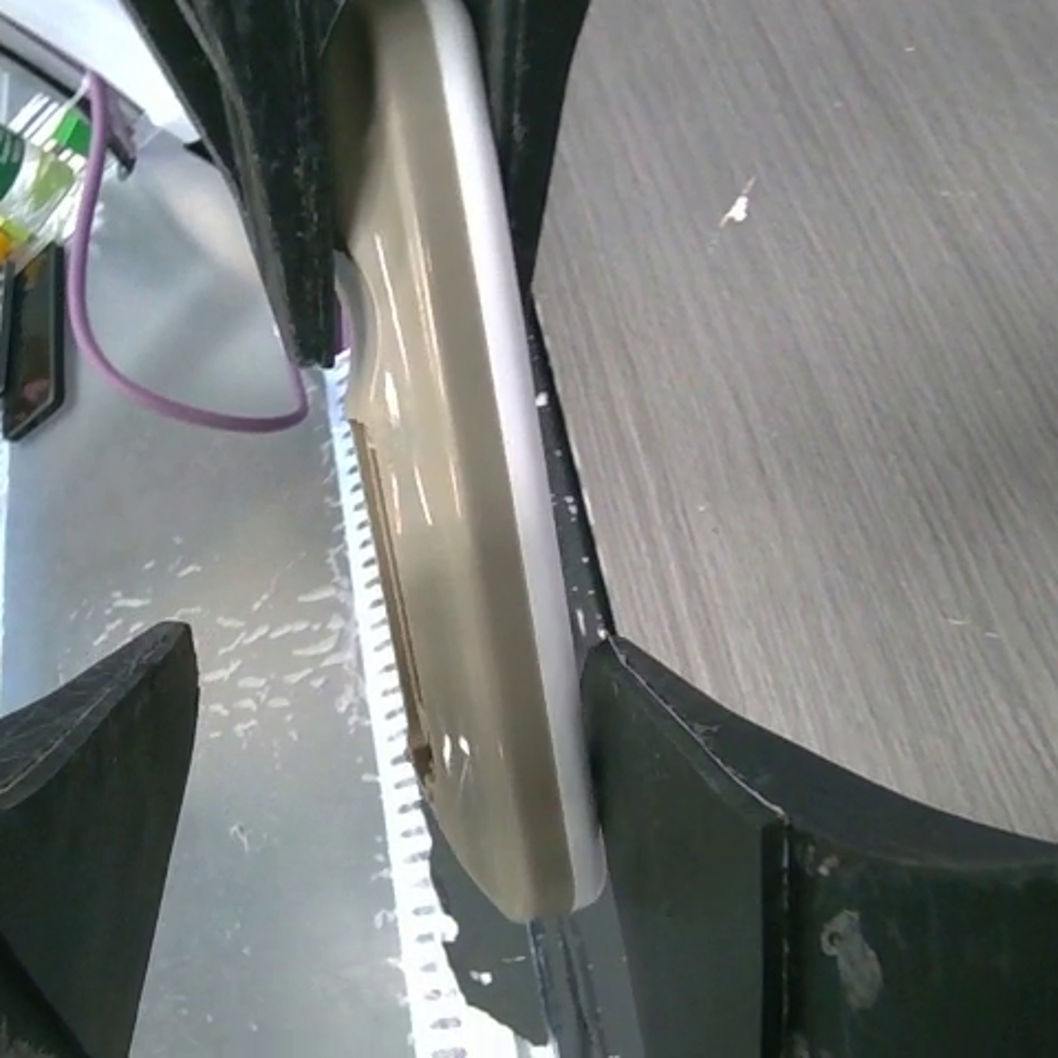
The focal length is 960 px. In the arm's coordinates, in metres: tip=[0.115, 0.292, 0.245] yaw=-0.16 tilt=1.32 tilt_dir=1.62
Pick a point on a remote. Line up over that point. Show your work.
Remote: pixel (461, 508)
Going straight down, the gripper lands at: (828, 776)
Gap right in the picture: about 0.028 m (as if seen from straight overhead; perspective puts the point's pixel left of the landing spot)
Gap up in the picture: about 0.010 m
Picture right, in the arm's axes = (cos(yaw), sin(yaw)) = (cos(-0.16), sin(-0.16)) = (0.987, -0.159)
Picture up, in the arm's axes = (-sin(yaw), cos(yaw)) = (0.159, 0.987)
Move = gap right * picture right + gap up * picture up = 0.028 * (0.987, -0.159) + 0.010 * (0.159, 0.987) = (0.029, 0.005) m
Target = tip + move = (0.115, 0.292) + (0.029, 0.005) = (0.144, 0.297) m
Distance to move = sqrt(0.029^2 + 0.005^2) = 0.029 m
Lined up already (within 0.02 m)? 0.029 >= 0.02, so no
